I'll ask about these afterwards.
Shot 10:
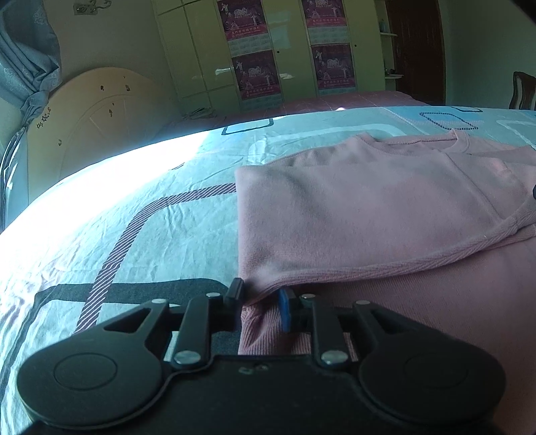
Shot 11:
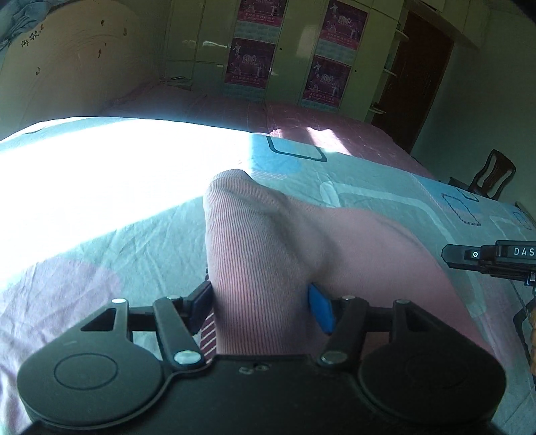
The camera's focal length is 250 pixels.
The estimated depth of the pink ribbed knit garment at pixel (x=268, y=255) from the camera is 15.6 centimetres.
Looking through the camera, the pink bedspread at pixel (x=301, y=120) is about 140.5 centimetres away.
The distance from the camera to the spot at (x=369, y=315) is 9.2 centimetres.
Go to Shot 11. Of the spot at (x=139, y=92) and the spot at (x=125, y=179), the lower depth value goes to the spot at (x=125, y=179).
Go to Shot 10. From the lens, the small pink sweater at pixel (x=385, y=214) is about 19.3 centimetres away.
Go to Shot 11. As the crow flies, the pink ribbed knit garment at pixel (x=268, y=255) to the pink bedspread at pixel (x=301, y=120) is 143.2 centimetres.
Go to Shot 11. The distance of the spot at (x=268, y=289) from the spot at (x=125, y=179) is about 24.0 centimetres.
